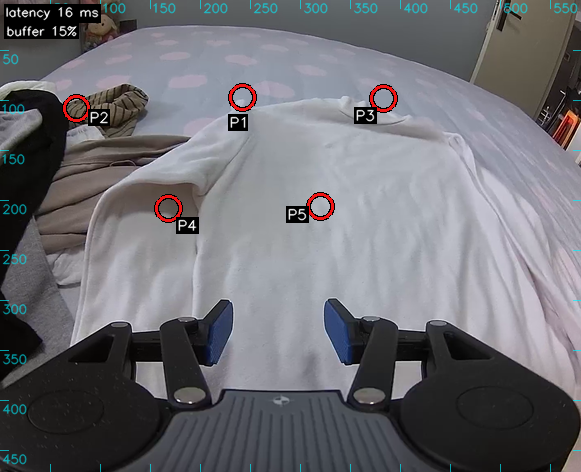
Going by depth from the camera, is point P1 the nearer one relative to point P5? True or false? false
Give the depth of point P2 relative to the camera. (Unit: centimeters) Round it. around 31 centimetres
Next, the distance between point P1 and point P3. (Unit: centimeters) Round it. around 30 centimetres
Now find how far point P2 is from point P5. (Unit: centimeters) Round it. around 34 centimetres
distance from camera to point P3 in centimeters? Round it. around 55 centimetres
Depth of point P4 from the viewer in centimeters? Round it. around 24 centimetres
